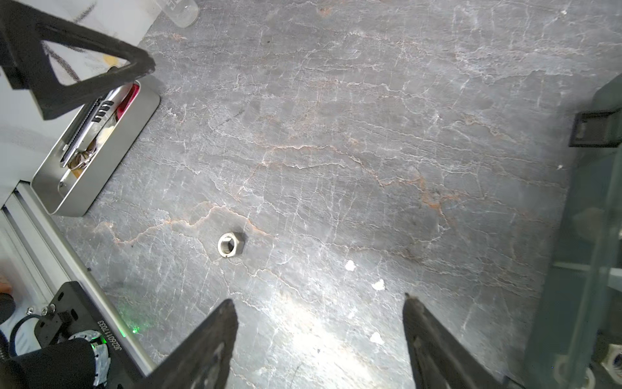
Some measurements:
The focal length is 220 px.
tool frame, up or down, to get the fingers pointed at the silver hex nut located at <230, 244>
To aim directly at the silver hex nut located at <230, 244>, the end effector must shift, in its own frame, down.
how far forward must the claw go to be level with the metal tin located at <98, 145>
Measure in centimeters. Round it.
Only counting the approach direction, the metal tin located at <98, 145> is forward of the fingertip plane by 24 centimeters.
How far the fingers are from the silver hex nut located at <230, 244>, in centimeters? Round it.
From the end effector fingertips to the silver hex nut located at <230, 244> it is 18 centimeters.
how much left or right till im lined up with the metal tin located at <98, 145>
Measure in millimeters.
In the left-right direction, the metal tin located at <98, 145> is displaced from the claw by 317 millimeters to the left.
